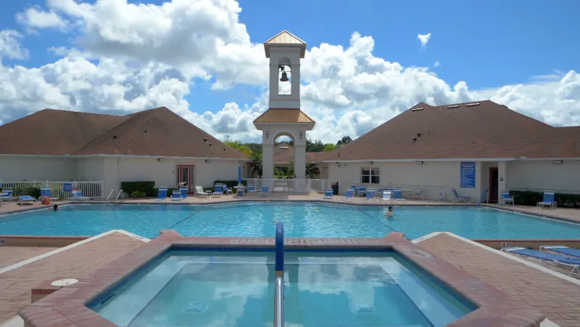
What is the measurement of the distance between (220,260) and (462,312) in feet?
16.8

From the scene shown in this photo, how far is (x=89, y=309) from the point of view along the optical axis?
4512 mm

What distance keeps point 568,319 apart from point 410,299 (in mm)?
2202

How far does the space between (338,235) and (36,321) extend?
9.95 metres

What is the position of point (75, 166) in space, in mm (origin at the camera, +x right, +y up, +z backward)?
(-15930, -188, -27281)

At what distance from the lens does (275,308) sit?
4305 millimetres

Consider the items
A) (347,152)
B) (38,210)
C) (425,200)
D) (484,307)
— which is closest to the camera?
(484,307)

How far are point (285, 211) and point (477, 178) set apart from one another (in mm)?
12187

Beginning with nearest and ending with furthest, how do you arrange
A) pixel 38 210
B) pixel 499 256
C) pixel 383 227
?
pixel 499 256, pixel 383 227, pixel 38 210

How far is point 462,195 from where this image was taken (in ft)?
75.8

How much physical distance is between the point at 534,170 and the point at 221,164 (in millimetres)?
21291

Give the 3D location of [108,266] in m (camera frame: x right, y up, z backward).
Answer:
(-3.24, -1.83, -6.57)

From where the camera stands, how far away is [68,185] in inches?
866

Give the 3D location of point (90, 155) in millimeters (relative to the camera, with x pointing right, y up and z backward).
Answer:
(-12729, 487, -23547)

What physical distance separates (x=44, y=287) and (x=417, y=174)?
76.1ft

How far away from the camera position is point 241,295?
21.4ft

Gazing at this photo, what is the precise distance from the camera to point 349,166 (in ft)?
93.5

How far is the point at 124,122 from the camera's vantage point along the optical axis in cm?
2989

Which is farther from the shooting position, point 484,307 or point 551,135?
point 551,135

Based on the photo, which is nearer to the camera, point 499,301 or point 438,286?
point 499,301

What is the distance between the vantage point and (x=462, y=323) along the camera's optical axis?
13.6ft

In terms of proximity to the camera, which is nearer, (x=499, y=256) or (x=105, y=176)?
(x=499, y=256)

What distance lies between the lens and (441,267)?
680 centimetres
